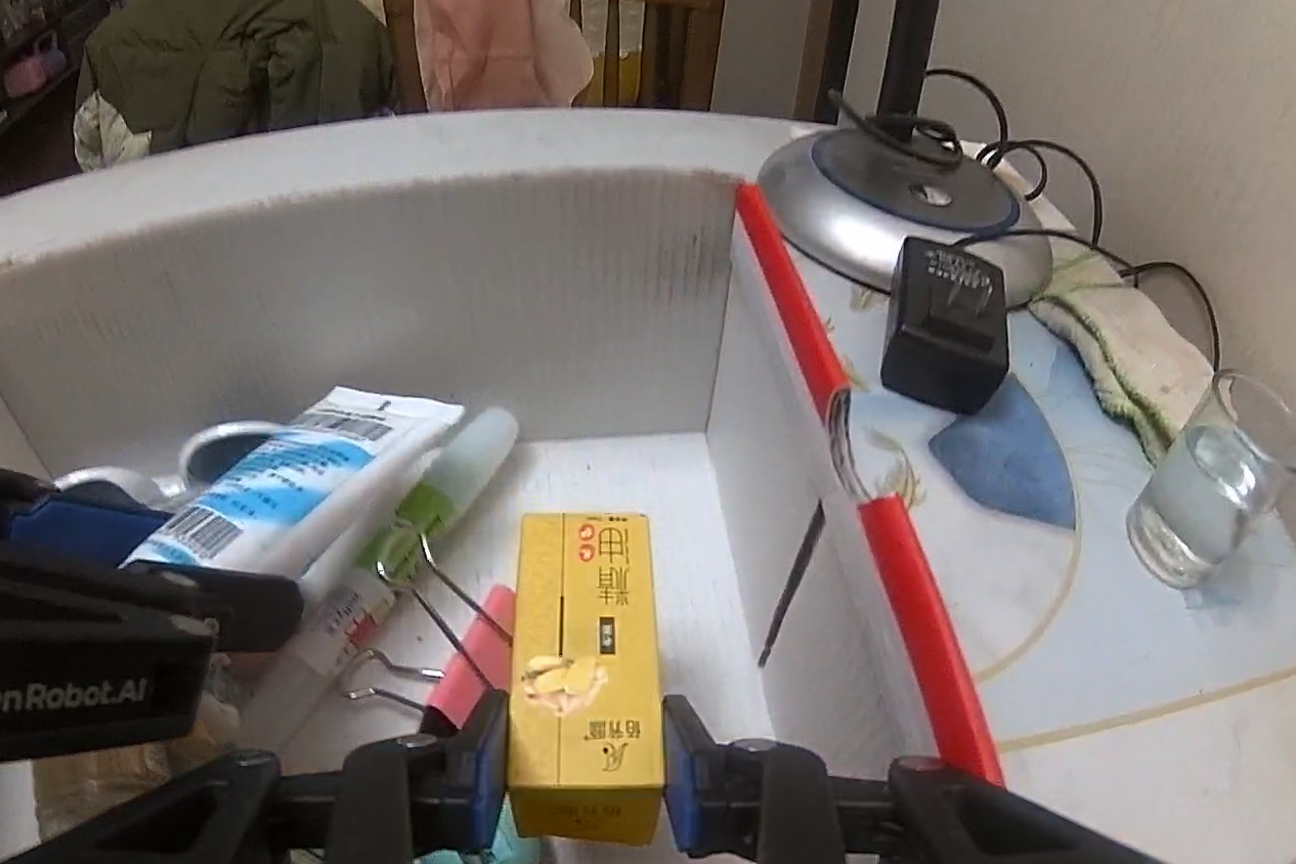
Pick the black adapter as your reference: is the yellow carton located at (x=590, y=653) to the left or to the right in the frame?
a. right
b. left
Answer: b. left
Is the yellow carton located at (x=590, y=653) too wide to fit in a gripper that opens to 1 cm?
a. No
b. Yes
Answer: b. Yes
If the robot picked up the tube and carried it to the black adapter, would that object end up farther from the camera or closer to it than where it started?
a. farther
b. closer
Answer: a. farther
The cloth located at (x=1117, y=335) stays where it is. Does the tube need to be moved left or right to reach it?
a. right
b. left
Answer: a. right
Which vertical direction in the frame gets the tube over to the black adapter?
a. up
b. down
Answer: a. up
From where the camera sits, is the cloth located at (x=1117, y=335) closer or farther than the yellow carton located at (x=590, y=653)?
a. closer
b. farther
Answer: b. farther
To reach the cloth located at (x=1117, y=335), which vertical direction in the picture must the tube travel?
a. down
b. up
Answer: b. up
